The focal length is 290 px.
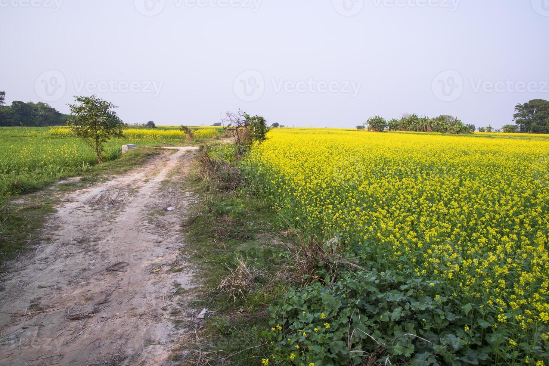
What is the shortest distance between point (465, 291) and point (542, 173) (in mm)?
9042

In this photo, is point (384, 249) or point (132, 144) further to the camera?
point (132, 144)

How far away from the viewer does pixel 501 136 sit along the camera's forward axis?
35.1m

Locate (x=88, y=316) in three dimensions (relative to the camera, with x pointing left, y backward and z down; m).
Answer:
(2.06, -3.17, 1.48)

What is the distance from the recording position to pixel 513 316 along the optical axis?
270 centimetres

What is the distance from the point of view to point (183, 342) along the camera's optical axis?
113 inches

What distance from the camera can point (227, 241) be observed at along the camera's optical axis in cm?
532

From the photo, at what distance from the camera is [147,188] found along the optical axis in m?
8.55

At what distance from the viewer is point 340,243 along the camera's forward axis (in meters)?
4.51

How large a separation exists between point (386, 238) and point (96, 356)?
3.81 m

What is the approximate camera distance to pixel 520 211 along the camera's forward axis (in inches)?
233

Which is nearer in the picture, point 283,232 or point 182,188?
point 283,232

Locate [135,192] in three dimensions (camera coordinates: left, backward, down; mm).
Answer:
(3892, -8031, 257)

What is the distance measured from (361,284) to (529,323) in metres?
1.55

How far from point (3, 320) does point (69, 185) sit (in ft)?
19.2

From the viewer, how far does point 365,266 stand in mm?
3715

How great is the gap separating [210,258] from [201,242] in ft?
2.16

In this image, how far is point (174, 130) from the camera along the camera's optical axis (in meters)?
30.8

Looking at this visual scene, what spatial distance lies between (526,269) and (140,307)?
4.80 metres

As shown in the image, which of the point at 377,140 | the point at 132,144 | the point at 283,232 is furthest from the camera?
the point at 377,140

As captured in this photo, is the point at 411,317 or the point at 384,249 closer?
the point at 411,317

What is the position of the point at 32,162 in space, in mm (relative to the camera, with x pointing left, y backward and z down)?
(8777, -10375, -738)

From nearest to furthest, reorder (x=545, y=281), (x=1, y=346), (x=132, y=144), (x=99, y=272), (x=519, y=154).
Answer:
1. (x=1, y=346)
2. (x=545, y=281)
3. (x=99, y=272)
4. (x=519, y=154)
5. (x=132, y=144)
